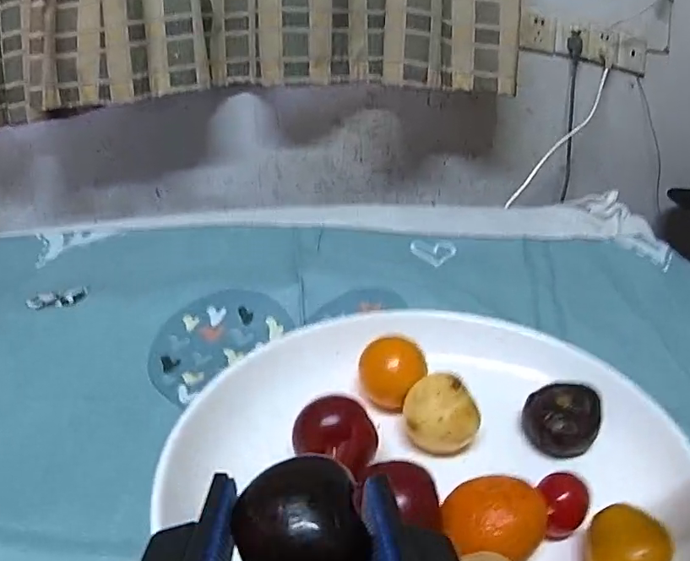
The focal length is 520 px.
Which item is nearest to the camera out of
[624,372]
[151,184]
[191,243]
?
[624,372]

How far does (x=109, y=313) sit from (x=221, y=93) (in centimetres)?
67.6

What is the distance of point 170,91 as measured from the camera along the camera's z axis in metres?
0.773

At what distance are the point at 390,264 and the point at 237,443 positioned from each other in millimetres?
235

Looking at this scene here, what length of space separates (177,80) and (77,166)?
0.304 metres

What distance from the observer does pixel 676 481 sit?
0.206 meters

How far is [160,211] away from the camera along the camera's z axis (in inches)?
38.89

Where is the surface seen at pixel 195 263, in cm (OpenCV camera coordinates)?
(-12.3, -1.6, 41.7)

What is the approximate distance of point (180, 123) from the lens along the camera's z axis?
3.013ft

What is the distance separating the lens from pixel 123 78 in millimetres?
702

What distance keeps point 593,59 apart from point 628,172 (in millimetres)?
281

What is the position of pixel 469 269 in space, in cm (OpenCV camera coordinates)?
(10.4, -1.0, 43.0)

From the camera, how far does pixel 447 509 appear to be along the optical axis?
18.6cm

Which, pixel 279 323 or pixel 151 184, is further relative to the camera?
pixel 151 184

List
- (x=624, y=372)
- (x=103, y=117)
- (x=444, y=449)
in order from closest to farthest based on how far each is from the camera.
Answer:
(x=444, y=449) → (x=624, y=372) → (x=103, y=117)

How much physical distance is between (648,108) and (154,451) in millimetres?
1239

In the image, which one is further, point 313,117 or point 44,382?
point 313,117

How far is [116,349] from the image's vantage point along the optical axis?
316 mm

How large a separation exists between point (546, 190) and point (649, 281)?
0.705m

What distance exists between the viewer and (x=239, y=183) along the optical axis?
0.992m

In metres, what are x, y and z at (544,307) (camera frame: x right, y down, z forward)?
(0.154, 0.018, 0.381)

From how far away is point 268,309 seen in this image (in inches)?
13.77
